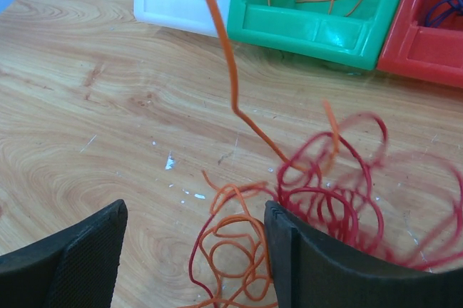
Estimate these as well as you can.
How far away along the pointing direction is the red plastic bin @ 443,55 from the gripper fingertips in inches? Just the number.
3.3
In gripper-forward terms, how far away is the green plastic bin @ 289,26 from the tips in inches? Just the number.
5.7
Is the arm lined up on the green plastic bin @ 289,26, give or take 1 inch? Answer yes or no.
No
teleop check: sideways distance from claw to the red plastic bin @ 443,55 in inches? Just the number. Count left as positive.
-5.6
